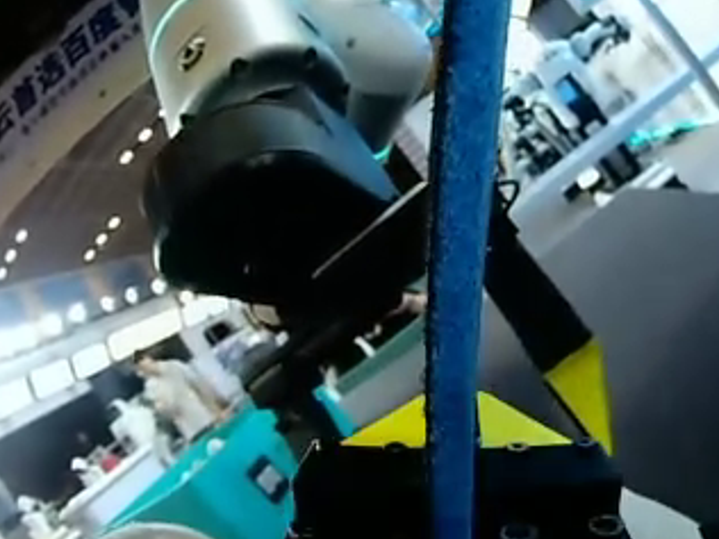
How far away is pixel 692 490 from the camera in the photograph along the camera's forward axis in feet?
0.611

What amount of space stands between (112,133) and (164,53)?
6.810 meters

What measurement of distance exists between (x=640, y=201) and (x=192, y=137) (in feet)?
2.602

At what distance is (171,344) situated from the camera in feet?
19.086

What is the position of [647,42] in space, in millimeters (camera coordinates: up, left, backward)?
(1846, -2298, -3089)

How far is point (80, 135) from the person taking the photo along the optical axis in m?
5.828

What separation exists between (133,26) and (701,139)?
6.925m

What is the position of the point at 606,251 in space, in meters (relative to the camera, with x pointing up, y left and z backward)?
(0.021, -0.360, -0.642)

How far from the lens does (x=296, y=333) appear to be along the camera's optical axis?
0.197m

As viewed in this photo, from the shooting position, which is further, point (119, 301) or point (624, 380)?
point (119, 301)

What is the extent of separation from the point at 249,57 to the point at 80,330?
6615mm

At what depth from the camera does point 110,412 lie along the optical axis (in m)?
5.205

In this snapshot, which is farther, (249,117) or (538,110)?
(538,110)

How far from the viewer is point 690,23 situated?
274.9cm

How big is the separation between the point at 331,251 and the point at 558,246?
32.40 inches

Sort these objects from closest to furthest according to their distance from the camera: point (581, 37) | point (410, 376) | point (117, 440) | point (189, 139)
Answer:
point (189, 139)
point (410, 376)
point (581, 37)
point (117, 440)

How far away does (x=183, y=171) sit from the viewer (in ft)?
0.418

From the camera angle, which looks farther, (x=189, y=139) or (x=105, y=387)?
(x=105, y=387)

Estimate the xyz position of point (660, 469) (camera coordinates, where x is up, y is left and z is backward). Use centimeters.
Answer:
(-12.2, -16.3, -21.9)

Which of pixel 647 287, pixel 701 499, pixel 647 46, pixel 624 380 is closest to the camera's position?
pixel 701 499

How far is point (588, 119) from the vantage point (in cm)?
278.9

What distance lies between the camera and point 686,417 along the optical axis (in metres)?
0.238

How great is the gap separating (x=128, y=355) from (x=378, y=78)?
627.4 centimetres
